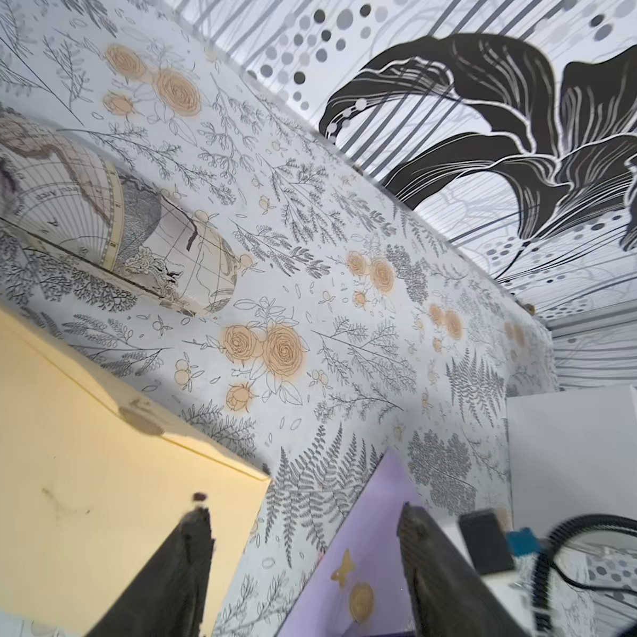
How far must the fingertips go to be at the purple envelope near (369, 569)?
roughly 0.263 meters
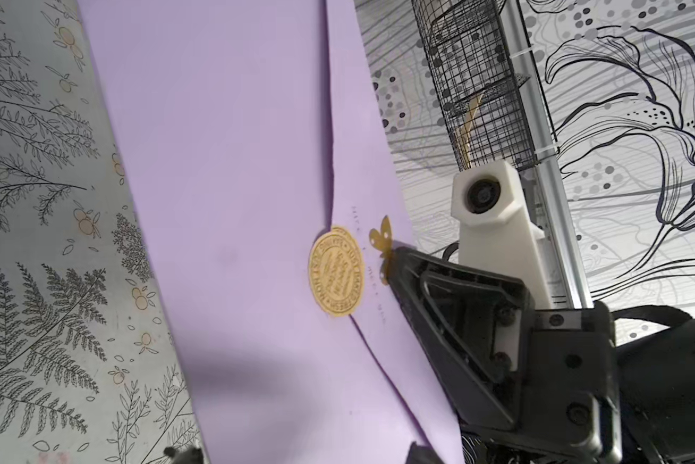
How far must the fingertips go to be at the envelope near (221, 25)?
roughly 0.106 meters
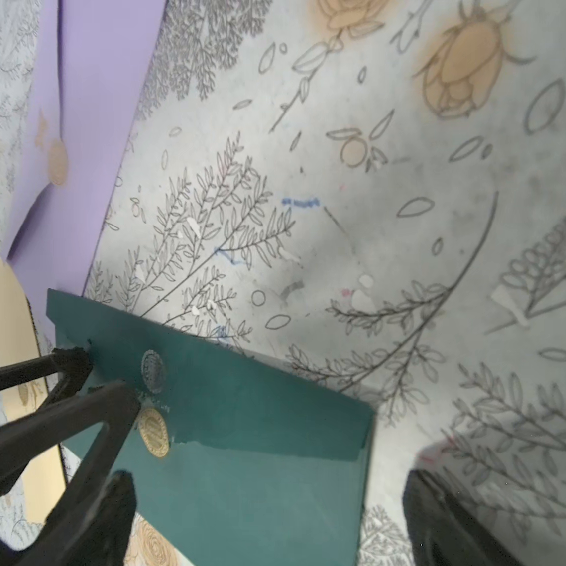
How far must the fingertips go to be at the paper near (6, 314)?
roughly 0.299 meters
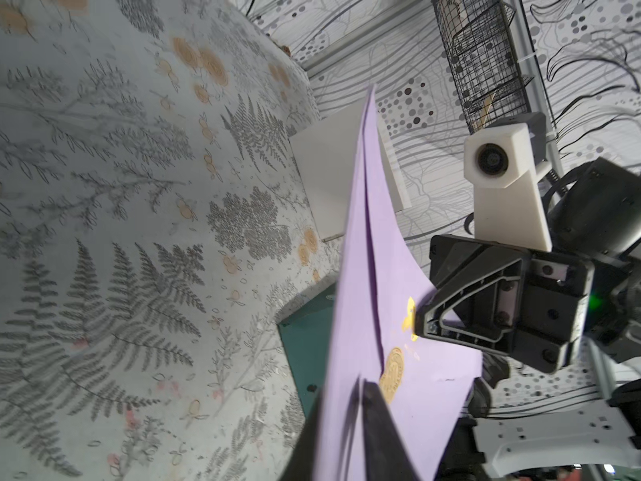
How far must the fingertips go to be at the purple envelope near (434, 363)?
roughly 0.103 meters
